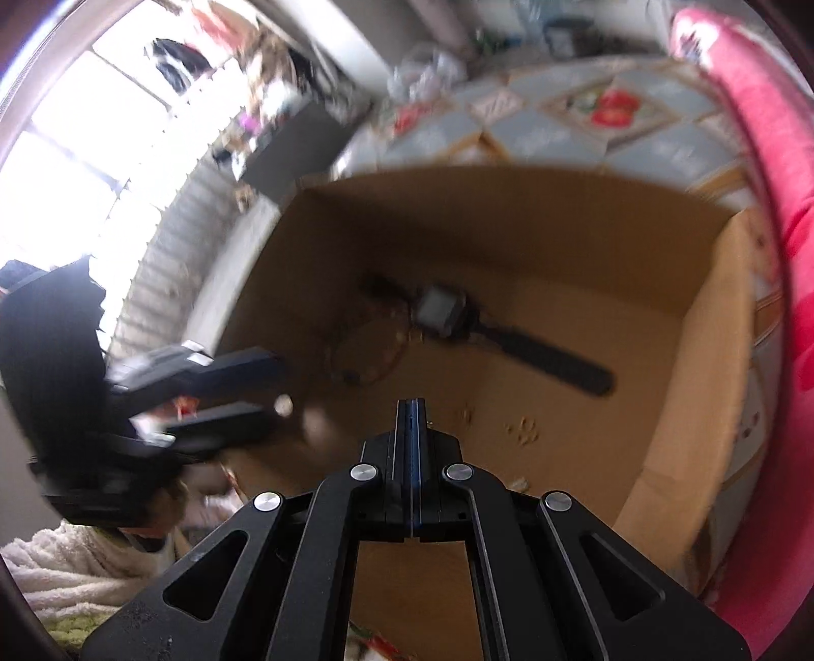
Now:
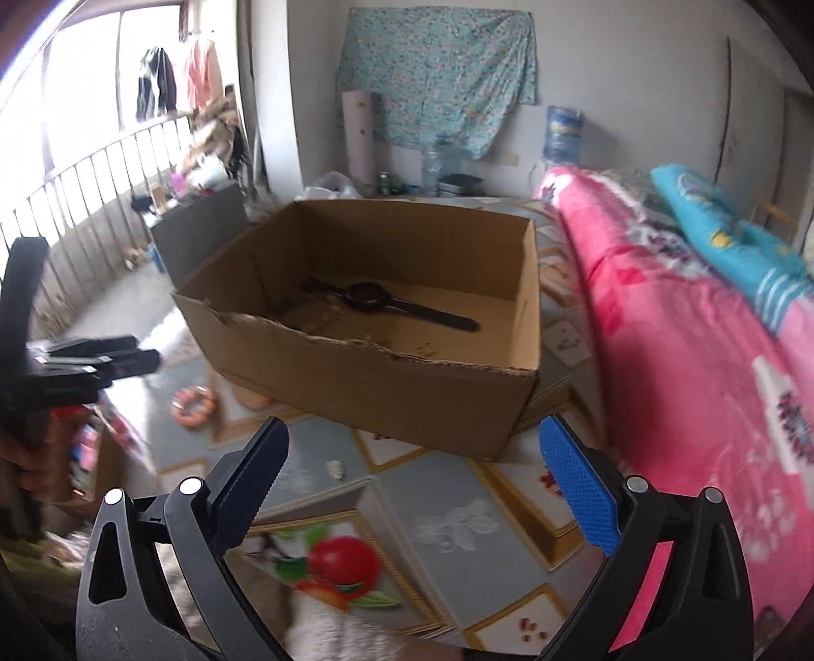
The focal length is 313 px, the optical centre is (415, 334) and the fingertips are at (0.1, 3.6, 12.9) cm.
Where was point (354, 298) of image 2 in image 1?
[427, 325]
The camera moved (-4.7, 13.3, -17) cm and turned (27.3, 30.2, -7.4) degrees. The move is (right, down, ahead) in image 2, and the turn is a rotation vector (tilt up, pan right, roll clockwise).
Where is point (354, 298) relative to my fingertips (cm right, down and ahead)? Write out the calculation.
Match in image 1: (427, 325)
Lens distortion: small
With the camera's turn undone = (427, 325) rotated by (-27.3, -30.2, 7.4) degrees = (225, 488)
Shift in y = 488 - 298 = 190 px
Pixels from centre = 488 - 334 = 154 px
Depth = (focal length * move down - pixels from centre * move ahead) / shift = (313 * 13.3 - 154 * (-17)) / 190 = (4162.9 - (-2618)) / 190 = 6780.9 / 190 = 35.7 cm
Right of the camera = (x - centre x) * depth / focal length = (354 - 415) * 35.7 / 313 = -7.0 cm
Down from the camera = (y - centre y) * depth / focal length = (298 - 334) * 35.7 / 313 = -4.1 cm
From the fingertips = (right, down, depth) - fingertips = (-7.0, -4.1, 35.7) - (0.1, 3.6, 12.9) = (-7.1, -7.7, 22.8) cm
If I closed now, would that point be between the fingertips? no
